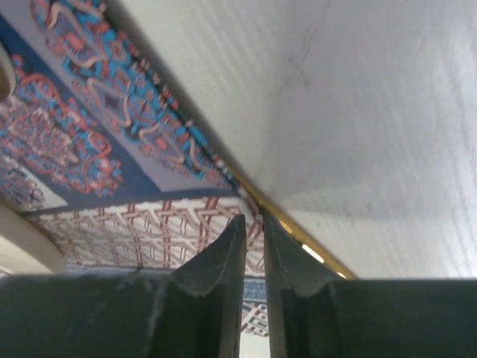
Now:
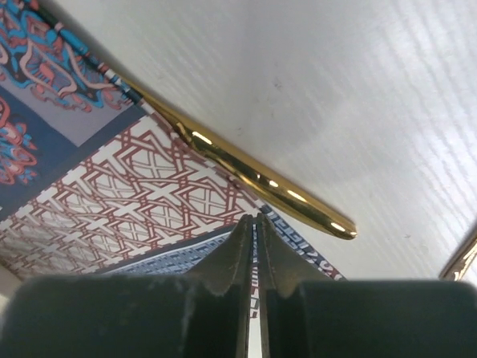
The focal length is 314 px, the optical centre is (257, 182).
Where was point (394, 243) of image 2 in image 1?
hidden
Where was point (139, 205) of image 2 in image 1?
[197, 241]
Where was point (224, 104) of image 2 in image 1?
[314, 211]
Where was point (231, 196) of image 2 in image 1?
hidden
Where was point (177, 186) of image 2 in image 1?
hidden
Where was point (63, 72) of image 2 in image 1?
[177, 150]
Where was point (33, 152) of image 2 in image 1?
[117, 181]
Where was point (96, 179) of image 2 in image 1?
[169, 217]
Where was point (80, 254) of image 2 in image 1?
[124, 253]
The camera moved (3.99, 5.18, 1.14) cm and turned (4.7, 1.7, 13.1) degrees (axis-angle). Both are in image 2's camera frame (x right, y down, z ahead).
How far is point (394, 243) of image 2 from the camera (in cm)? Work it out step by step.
Match in image 1: hidden, so can't triangulate
Depth ≈ 18.2 cm
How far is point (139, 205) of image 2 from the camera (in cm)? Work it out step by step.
Match in image 1: (197, 241)
Lens distortion: small
With the camera's turn undone = (197, 241) rotated by (-4.7, -1.7, -13.1) degrees = (204, 282)
Parallax in y = 282 − 205 = 77 px
Pixels from centre = 282 − 182 = 100 px
Depth = (focal length × move down − pixels from centre × move ahead) ÷ parallax = (314 × 5.18 − 100 × 1.14) ÷ 77 = (1626.52 − 114) ÷ 77 = 1512.52 ÷ 77 = 19.6 cm
